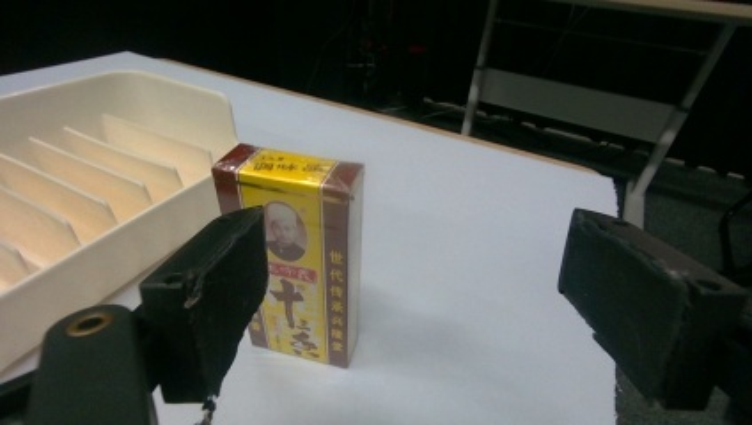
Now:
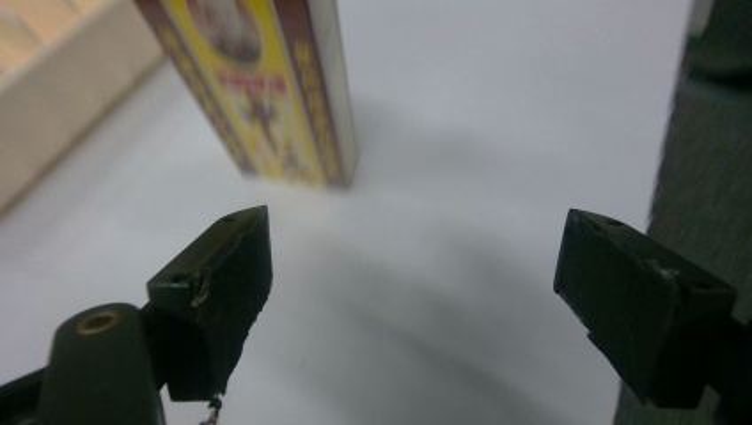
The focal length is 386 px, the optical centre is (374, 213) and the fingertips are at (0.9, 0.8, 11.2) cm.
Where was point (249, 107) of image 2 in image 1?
[280, 291]
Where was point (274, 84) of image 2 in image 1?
[306, 275]
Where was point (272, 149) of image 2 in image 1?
[287, 327]
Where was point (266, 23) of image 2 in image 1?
[314, 235]
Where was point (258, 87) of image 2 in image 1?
[292, 277]
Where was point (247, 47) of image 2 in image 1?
[295, 249]
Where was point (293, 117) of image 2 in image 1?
[315, 302]
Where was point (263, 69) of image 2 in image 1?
[301, 265]
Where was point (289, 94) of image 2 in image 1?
[317, 284]
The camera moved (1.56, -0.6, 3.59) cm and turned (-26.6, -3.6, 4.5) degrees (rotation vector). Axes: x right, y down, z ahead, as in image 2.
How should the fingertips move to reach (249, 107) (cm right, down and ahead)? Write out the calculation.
Same point in image 1: (280, 291)
Lens distortion: small
With the camera's turn undone = (280, 291) rotated by (26.6, 3.6, -4.5) degrees = (304, 115)
Parallax in x = 304 - 249 = 55 px
Pixels from centre = 304 - 374 = -70 px
Depth = (focal length · move right - pixels from centre · move ahead) / parallax = (386 · 1.56 - (-70) · 3.59) / 55 = (602.16 - (-251.3)) / 55 = 853.46 / 55 = 15.5 cm
Right of the camera = (x - centre x) · depth / focal length = (249 - 374) · 15.5 / 386 = -5.0 cm
Down from the camera = (y - centre y) · depth / focal length = (107 - 213) · 15.5 / 386 = -4.3 cm
Offset = (right, down, depth) - fingertips = (-5.0, -4.3, 15.5) - (0.9, 0.8, 11.2) = (-5.9, -5.1, 4.3) cm
Between the fingers? no
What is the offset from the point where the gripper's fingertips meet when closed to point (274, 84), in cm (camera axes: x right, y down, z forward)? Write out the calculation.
Same point in image 1: (306, 275)
Lens distortion: small
With the camera's turn undone = (306, 275) rotated by (26.6, 3.6, -4.5) degrees = (327, 96)
Parallax in x = 327 - 274 = 53 px
Pixels from centre = 327 - 374 = -47 px
Depth = (focal length · move right - pixels from centre · move ahead) / parallax = (386 · 1.56 - (-47) · 3.59) / 53 = (602.16 - (-168.73)) / 53 = 770.89 / 53 = 14.5 cm
Right of the camera = (x - centre x) · depth / focal length = (274 - 374) · 14.5 / 386 = -3.8 cm
Down from the camera = (y - centre y) · depth / focal length = (84 - 213) · 14.5 / 386 = -4.8 cm
Offset = (right, down, depth) - fingertips = (-3.8, -4.8, 14.5) - (0.9, 0.8, 11.2) = (-4.7, -5.6, 3.3) cm
Between the fingers? no
